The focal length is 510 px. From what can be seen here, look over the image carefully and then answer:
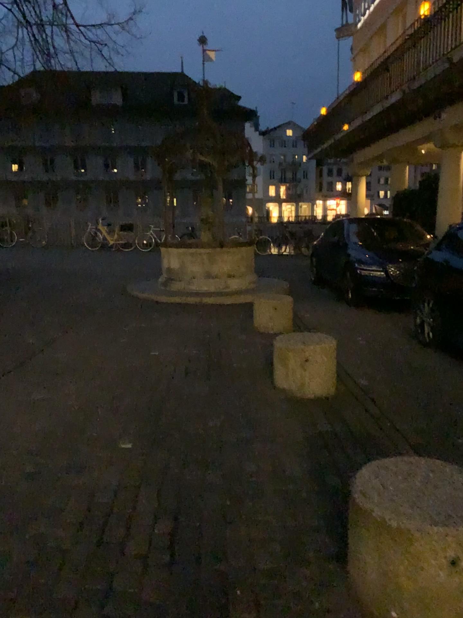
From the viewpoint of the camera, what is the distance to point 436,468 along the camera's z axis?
6.00ft

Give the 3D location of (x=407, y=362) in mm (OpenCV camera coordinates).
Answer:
(1655, 559, 4777)

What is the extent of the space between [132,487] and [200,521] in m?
0.44

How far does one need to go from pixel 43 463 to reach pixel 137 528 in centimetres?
84

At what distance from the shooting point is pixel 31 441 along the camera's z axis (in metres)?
3.00

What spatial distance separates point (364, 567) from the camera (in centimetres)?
165

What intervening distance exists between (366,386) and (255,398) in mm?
957

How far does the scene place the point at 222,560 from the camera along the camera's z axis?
1966mm

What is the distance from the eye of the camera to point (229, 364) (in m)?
4.62

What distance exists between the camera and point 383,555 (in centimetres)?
159

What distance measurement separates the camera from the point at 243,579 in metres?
1.86

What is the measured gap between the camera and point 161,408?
355 cm

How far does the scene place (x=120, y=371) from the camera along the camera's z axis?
14.3ft

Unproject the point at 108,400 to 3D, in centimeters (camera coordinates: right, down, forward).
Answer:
(-88, 71, 368)

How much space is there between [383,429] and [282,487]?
102 cm

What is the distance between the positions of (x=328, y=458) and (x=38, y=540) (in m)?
1.51

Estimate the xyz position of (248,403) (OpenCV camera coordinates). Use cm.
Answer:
(13, 73, 368)
